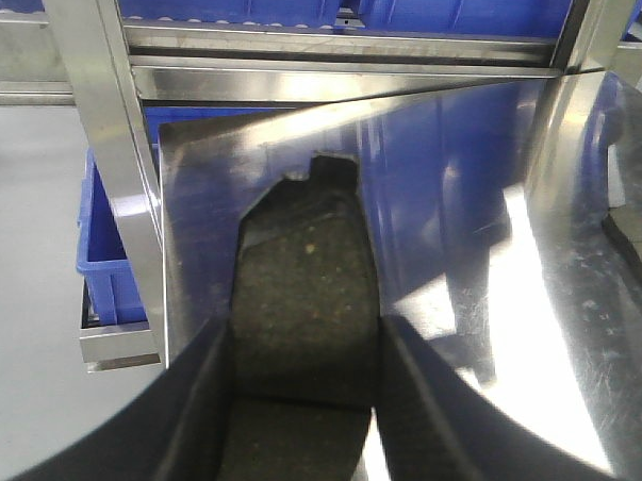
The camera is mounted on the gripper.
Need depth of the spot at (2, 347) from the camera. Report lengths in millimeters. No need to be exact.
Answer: around 1253 millimetres
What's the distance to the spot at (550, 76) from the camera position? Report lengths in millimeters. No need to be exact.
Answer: around 732 millimetres
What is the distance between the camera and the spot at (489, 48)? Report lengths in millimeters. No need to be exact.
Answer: around 727 millimetres
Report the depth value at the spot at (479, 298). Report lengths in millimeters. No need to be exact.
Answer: around 431 millimetres
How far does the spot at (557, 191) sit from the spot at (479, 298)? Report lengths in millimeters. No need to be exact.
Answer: around 181 millimetres
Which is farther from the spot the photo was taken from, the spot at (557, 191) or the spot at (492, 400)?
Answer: the spot at (557, 191)
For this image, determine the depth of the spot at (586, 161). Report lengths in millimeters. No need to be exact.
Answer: around 578 millimetres
